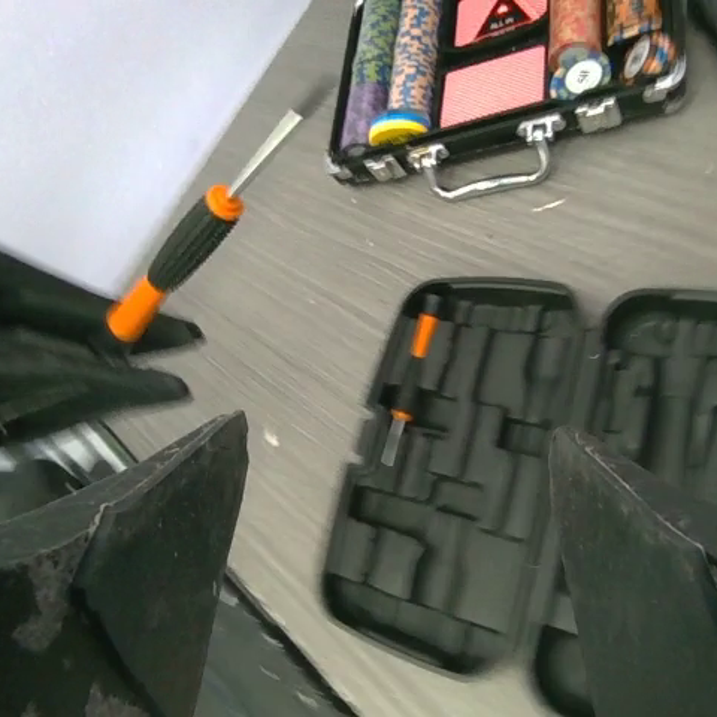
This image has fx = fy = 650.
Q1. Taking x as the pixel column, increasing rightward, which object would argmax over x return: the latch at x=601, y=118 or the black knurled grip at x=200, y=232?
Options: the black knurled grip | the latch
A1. the latch

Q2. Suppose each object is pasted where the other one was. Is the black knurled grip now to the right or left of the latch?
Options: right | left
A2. right

